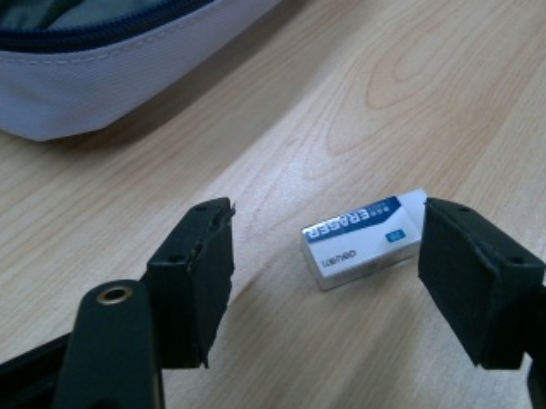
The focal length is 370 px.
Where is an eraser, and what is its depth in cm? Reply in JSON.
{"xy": [364, 237], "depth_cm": 11.1}
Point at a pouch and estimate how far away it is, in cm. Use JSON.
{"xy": [75, 60], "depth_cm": 10.3}
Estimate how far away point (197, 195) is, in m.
0.133
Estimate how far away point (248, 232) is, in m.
0.125
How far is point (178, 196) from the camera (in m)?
0.133
